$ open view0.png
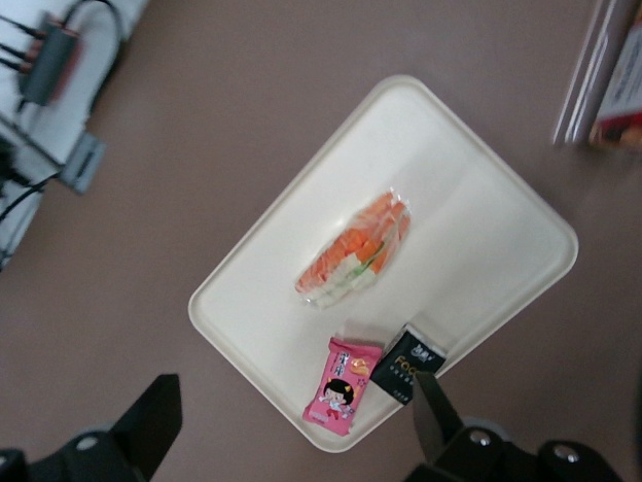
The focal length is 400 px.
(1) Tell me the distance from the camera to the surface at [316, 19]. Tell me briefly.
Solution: It's 0.408 m away.
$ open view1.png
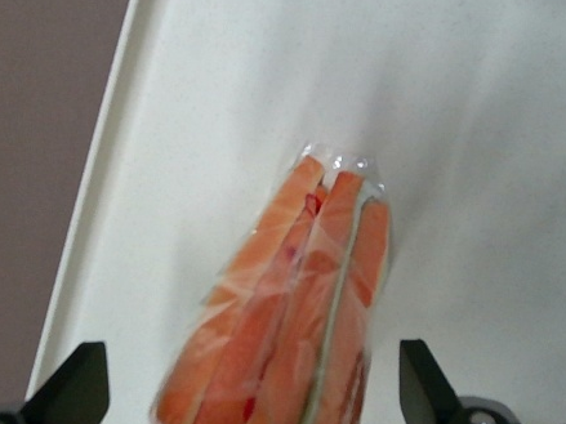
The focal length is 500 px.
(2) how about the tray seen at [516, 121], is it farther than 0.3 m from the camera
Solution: No.
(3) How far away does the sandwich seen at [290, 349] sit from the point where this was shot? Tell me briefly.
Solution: Depth: 0.128 m.
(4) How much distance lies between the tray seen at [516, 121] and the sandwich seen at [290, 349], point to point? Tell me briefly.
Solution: approx 0.118 m
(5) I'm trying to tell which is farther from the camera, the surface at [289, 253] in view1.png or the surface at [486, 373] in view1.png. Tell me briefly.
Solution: The farther one is the surface at [486, 373] in view1.png.
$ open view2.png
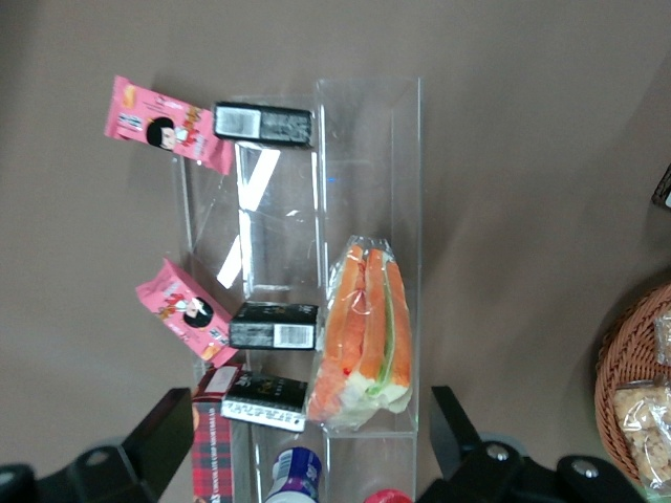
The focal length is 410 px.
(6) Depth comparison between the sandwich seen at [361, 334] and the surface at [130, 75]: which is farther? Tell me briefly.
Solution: Farther: the surface at [130, 75]
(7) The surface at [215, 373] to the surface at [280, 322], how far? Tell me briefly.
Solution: It's about 0.154 m.
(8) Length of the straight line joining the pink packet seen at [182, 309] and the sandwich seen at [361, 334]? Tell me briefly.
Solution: Somewhere around 0.251 m.
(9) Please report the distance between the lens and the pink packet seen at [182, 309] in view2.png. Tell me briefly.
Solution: Maybe 0.416 m.
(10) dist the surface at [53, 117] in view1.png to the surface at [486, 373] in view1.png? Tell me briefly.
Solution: Around 0.213 m, point to point.
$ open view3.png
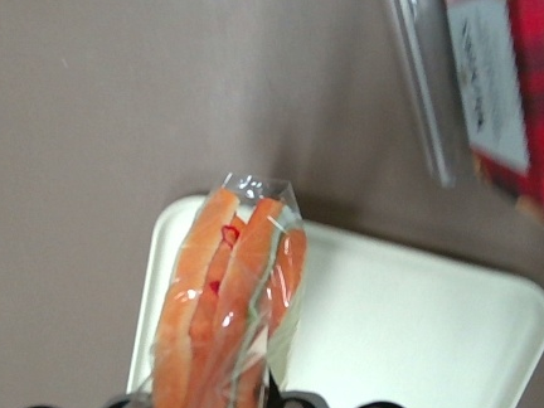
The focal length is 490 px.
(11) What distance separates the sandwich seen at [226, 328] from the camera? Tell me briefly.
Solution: Maybe 0.133 m.
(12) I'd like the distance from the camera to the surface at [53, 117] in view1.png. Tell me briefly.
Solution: Roughly 0.215 m from the viewpoint.
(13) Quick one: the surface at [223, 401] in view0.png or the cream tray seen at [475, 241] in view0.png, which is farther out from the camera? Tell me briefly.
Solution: I'd go with the surface at [223, 401] in view0.png.
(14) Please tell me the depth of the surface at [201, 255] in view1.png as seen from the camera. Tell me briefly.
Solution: Estimated at 0.216 m.
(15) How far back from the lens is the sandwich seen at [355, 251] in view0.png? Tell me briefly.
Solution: Roughly 0.345 m from the viewpoint.
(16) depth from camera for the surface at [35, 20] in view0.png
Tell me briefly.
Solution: Its depth is about 0.469 m.
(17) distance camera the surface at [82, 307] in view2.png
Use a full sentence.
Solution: The camera is 0.489 m from the surface at [82, 307] in view2.png.
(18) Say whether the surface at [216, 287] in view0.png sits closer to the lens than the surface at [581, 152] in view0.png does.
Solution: No.
